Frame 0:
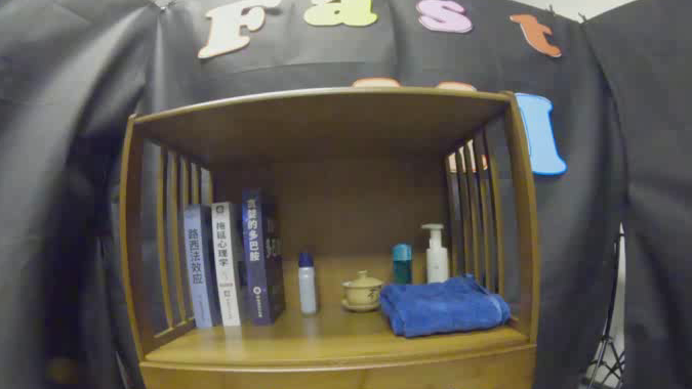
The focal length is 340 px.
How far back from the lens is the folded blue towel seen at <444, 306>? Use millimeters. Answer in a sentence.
The camera sees the folded blue towel seen at <444, 306> at a depth of 429 millimeters.

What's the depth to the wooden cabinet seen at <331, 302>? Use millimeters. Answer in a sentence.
From the lens, the wooden cabinet seen at <331, 302> is about 702 millimeters away.

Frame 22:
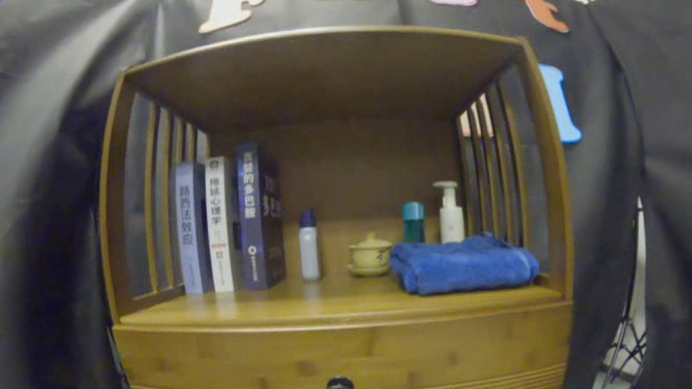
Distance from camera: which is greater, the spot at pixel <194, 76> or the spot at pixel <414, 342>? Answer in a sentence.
Of the spot at pixel <194, 76> and the spot at pixel <414, 342>, the more remote from the camera is the spot at pixel <194, 76>.

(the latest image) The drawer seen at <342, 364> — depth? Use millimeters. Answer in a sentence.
Looking through the camera, the drawer seen at <342, 364> is about 284 millimeters away.

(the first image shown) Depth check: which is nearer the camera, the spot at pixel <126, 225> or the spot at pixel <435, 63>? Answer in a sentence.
Of the spot at pixel <126, 225> and the spot at pixel <435, 63>, the one in front from the camera's view is the spot at pixel <126, 225>.

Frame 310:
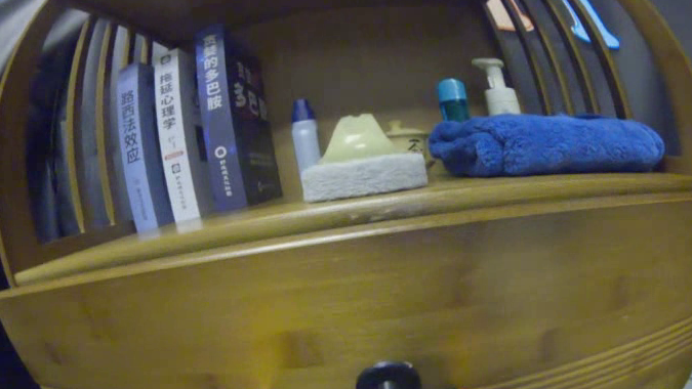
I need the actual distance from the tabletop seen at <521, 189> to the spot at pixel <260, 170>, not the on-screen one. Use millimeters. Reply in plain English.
Straight-line distance, the tabletop seen at <521, 189> to the spot at pixel <260, 170>: 335 millimeters.

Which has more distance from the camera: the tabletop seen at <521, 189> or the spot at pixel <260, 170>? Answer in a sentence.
Between the tabletop seen at <521, 189> and the spot at pixel <260, 170>, the one that lies farther from the camera is the spot at pixel <260, 170>.

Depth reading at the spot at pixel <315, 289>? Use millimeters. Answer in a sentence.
Along the camera's viewing axis, the spot at pixel <315, 289> is 124 millimeters out.

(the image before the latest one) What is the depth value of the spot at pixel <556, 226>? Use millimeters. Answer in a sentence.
The picture puts the spot at pixel <556, 226> at a depth of 339 millimeters.

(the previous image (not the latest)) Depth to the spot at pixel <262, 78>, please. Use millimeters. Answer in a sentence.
Measured from the camera, the spot at pixel <262, 78> is 496 millimeters away.

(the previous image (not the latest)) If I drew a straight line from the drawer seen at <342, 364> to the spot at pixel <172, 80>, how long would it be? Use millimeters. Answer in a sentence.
A string stretched from the drawer seen at <342, 364> to the spot at pixel <172, 80> would measure 502 millimeters.

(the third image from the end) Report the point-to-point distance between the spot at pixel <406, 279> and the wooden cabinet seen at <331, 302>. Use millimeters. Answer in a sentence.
Measured point to point, the spot at pixel <406, 279> and the wooden cabinet seen at <331, 302> are 188 millimeters apart.

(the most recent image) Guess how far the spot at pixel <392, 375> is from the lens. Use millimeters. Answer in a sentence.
The camera sees the spot at pixel <392, 375> at a depth of 118 millimeters.

